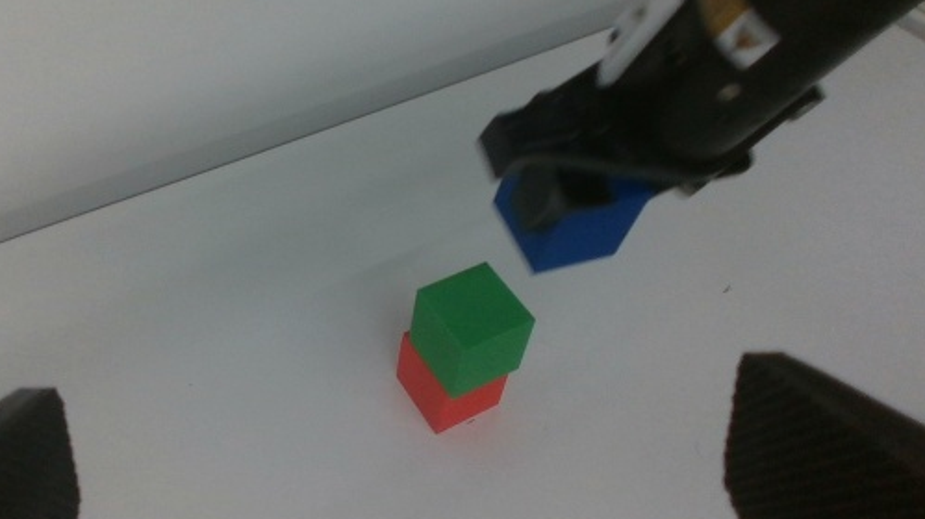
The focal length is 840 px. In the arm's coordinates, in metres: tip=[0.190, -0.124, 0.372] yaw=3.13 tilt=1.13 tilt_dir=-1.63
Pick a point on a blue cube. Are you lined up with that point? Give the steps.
Blue cube: at (570, 223)
Where the gripper would land if lowered straight down: below the image
Error right in the image ≈ 0.100 m
Error up in the image ≈ 0.187 m
Image right, in the arm's axes = (cos(yaw), sin(yaw)) = (cos(3.13), sin(3.13)) = (-1.000, 0.012)
Image up, in the arm's axes = (-sin(yaw), cos(yaw)) = (-0.012, -1.000)
Move = error right × image right + error up × image up = 0.100 × (-1.000, 0.012) + 0.187 × (-0.012, -1.000) = (-0.102, -0.186) m
Goal = tip + move = (0.190, -0.124) + (-0.102, -0.186) = (0.088, -0.310) m
Distance to move = √((-0.102)² + (-0.186)²) = 0.212 m
Lined up (within 0.02 m)? 0.212 ≥ 0.02, so no
